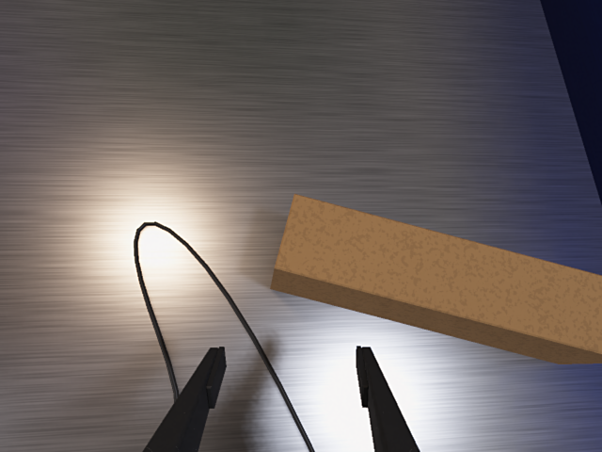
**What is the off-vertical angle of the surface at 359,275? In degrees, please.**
about 90 degrees

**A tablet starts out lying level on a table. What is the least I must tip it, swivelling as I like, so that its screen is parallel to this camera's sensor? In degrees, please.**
about 20 degrees

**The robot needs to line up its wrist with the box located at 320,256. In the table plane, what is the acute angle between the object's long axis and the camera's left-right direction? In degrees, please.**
about 14 degrees

